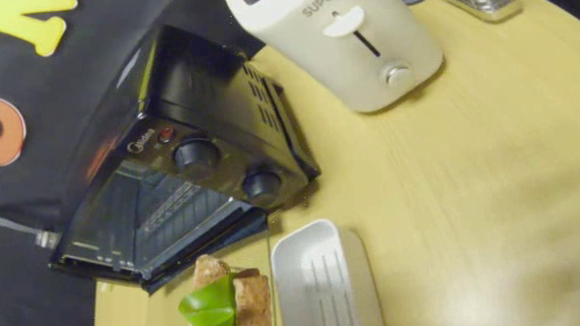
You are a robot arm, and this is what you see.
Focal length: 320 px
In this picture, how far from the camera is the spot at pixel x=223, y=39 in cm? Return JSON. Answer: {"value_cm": 63.1}
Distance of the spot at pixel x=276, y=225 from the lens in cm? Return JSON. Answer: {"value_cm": 36.1}
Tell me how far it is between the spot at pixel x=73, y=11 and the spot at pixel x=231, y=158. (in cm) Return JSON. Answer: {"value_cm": 55.1}
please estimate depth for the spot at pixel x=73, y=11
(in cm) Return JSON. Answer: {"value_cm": 46.7}
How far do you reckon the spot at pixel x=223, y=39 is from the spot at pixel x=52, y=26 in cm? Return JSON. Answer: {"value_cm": 36.5}
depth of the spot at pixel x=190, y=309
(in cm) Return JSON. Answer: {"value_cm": 10.3}
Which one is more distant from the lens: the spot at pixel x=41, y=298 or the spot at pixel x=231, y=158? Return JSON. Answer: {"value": "spot at pixel x=41, y=298"}
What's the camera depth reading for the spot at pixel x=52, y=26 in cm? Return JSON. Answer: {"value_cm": 46.9}
